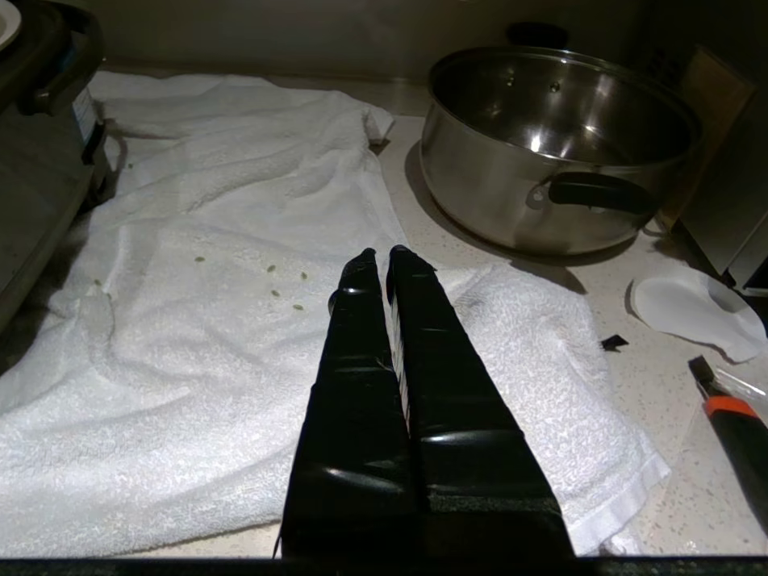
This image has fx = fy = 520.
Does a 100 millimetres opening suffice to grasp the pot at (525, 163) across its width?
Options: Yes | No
No
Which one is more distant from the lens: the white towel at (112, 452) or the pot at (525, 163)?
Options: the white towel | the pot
the pot
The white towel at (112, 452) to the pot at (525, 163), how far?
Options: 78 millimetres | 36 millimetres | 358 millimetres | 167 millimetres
358 millimetres
